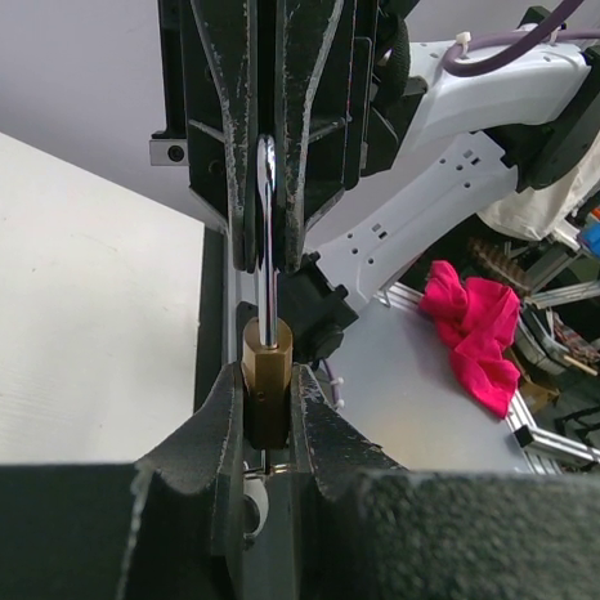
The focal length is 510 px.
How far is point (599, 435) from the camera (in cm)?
285.9
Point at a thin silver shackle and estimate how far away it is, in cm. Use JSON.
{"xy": [267, 245], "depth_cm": 11.3}
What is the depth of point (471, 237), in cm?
205.3
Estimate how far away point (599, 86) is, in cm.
37.1
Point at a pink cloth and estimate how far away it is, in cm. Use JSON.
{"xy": [477, 321], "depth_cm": 86.2}
